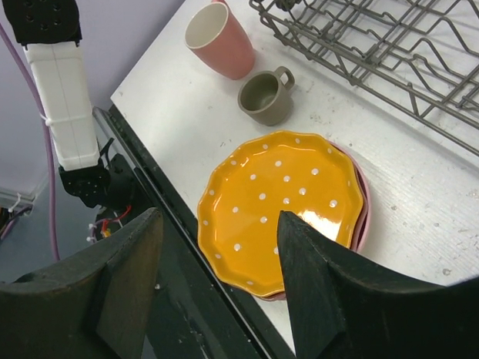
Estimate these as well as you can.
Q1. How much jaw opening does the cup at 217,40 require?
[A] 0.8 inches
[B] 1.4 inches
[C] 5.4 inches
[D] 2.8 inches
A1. D

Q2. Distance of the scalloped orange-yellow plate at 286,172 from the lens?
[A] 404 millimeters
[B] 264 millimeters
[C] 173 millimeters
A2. A

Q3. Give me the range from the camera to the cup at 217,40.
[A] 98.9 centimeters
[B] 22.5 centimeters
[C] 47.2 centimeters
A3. C

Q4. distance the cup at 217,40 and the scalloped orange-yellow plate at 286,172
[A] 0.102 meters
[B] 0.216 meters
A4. B

